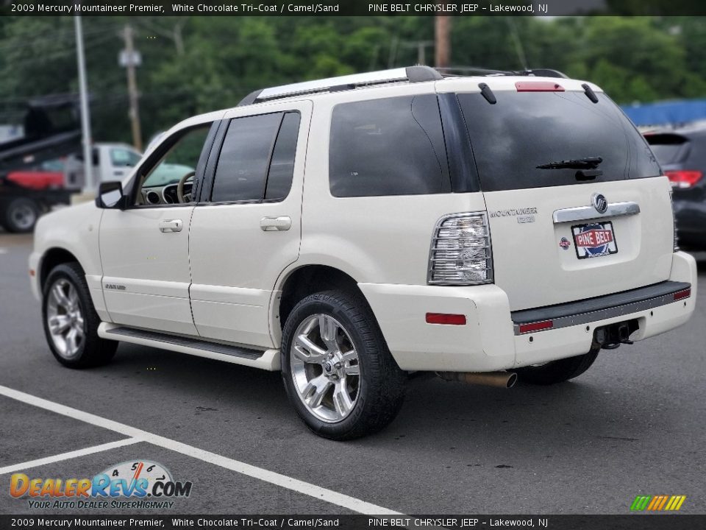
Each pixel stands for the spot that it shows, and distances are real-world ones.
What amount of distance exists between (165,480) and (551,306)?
2066 mm

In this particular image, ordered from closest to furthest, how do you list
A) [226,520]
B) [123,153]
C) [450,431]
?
[226,520], [450,431], [123,153]

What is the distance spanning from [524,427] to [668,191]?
5.17 feet

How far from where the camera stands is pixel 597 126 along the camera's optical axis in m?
5.16

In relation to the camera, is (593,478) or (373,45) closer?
(593,478)

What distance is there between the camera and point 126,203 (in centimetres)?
642

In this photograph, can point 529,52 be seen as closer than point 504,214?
No

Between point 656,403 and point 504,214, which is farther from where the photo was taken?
point 656,403

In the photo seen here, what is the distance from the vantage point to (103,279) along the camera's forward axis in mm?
6676

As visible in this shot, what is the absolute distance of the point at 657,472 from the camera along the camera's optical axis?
4441mm

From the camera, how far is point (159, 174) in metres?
7.01

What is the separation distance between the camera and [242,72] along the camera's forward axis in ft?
226

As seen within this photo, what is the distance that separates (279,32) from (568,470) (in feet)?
236

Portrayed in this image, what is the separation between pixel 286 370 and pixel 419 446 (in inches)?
34.4

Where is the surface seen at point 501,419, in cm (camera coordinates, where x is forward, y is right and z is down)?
(544, 86, 89)

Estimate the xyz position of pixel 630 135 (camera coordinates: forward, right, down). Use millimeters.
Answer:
(5375, 1577, -733)

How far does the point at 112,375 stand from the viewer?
6957mm

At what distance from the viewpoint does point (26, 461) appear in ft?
15.9

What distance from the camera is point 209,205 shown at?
19.0 feet

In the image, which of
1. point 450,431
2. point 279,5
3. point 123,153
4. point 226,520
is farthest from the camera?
point 279,5

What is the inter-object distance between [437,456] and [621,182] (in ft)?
5.77

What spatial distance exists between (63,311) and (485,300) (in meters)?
4.06

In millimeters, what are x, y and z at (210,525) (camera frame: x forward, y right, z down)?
(3961, -596, 1088)
